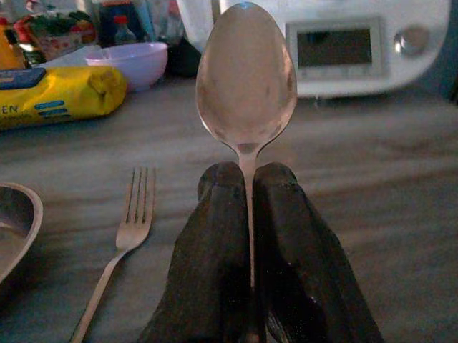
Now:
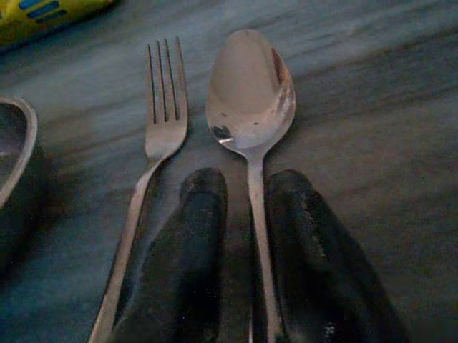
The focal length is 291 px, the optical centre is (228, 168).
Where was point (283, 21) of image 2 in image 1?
hidden
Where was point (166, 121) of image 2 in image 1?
[135, 222]
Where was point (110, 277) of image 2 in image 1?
[74, 333]
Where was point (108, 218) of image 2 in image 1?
[79, 289]
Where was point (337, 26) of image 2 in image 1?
hidden
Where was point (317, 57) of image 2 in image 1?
hidden
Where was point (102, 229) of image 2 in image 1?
[73, 296]
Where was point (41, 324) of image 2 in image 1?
out of view
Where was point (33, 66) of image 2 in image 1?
[30, 150]
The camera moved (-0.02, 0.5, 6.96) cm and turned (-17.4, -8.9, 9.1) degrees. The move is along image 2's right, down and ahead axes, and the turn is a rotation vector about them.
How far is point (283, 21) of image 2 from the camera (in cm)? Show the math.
Match in image 1: hidden, so can't triangulate
Depth by eye ≈ 17.2 cm
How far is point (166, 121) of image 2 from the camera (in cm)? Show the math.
Match in image 1: (135, 222)
Lens distortion: small
Corrected for the turn = (135, 222) rotated by (17.4, 8.9, -9.1) degrees = (186, 143)
Shift in y = 143 - 121 = 22 px
Pixels from centre = 143 - 168 = -25 px
Depth = (focal length · move down - pixels from centre · move ahead) / shift = (291 · 0.5 - (-25) · 6.96) / 22 = (145.5 - (-174)) / 22 = 319.5 / 22 = 14.5 cm
